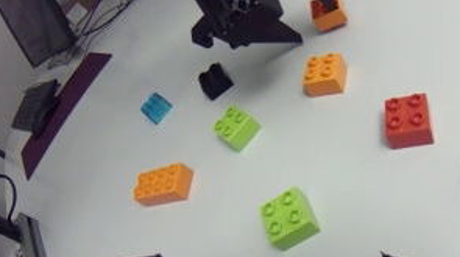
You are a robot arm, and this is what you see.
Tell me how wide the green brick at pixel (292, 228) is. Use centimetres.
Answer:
My estimate is 3.3 centimetres.
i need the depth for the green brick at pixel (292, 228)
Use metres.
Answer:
0.233 metres.
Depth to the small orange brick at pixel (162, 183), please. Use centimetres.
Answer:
About 33.2 centimetres from the camera.
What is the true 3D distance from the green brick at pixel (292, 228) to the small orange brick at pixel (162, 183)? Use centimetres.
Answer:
Looks like 15.8 centimetres.
